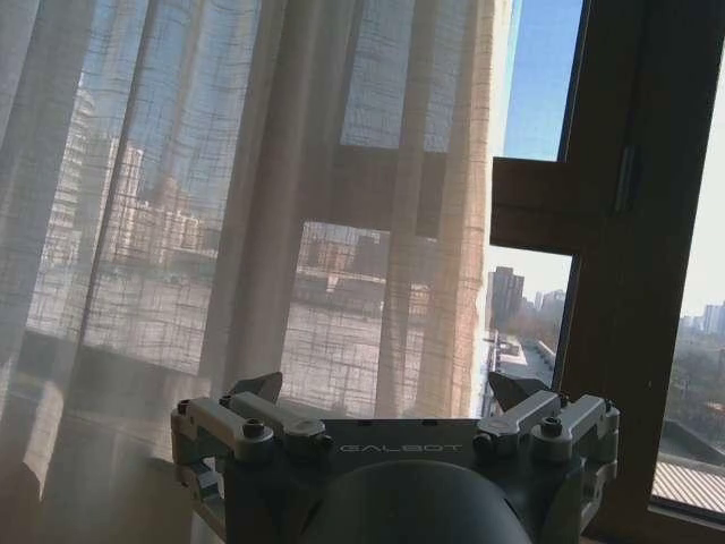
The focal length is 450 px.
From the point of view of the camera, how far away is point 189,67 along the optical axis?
0.659 metres

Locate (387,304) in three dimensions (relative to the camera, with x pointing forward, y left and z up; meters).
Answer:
(0.596, -0.031, -0.035)

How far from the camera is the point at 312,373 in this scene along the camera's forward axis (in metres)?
0.616

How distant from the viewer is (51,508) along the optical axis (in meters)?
0.637

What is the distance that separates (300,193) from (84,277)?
0.360m

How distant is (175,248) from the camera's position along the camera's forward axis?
25.87 inches

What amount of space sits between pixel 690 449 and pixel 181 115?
34.01 inches

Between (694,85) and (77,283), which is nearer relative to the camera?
(694,85)

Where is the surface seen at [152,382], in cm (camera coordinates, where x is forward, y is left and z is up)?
(65.7, 31.3, -15.4)

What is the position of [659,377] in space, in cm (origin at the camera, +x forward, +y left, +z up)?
(58.9, -39.1, -13.2)

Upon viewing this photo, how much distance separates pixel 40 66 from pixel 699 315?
1.040 metres

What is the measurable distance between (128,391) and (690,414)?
0.801 metres

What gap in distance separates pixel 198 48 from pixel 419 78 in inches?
13.04

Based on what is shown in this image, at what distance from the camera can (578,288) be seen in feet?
2.033

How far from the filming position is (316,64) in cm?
64.0

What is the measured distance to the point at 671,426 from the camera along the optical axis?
621 millimetres

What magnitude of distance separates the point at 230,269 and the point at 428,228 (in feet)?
0.931

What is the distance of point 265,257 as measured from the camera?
0.632 metres

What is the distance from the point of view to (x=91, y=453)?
0.648 metres
